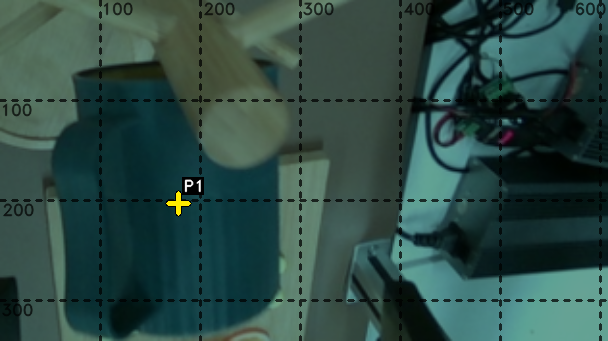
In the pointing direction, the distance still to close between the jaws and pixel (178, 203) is 1.9 inches.
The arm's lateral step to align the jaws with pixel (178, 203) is 0.4 inches left.
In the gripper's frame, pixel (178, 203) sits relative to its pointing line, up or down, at 0.7 inches up.
